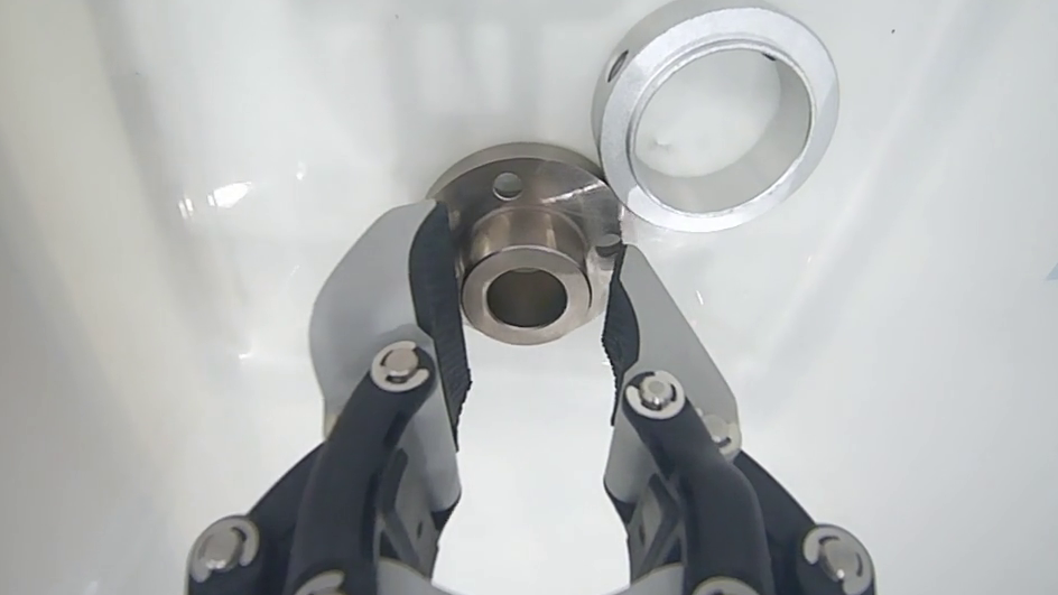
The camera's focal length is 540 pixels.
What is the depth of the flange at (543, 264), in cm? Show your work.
Actual size ≈ 4.6 cm
Endpoints: (507, 145), (564, 333)
Size in pixels = √((564 - 507)² + (333 - 145)²) = 196 px
Distance from the camera = focal length × actual size / size in pixels = 540 × 4.6 / 196 = 12.7 cm
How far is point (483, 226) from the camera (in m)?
0.12
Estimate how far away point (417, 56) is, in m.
0.11
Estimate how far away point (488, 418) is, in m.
0.18
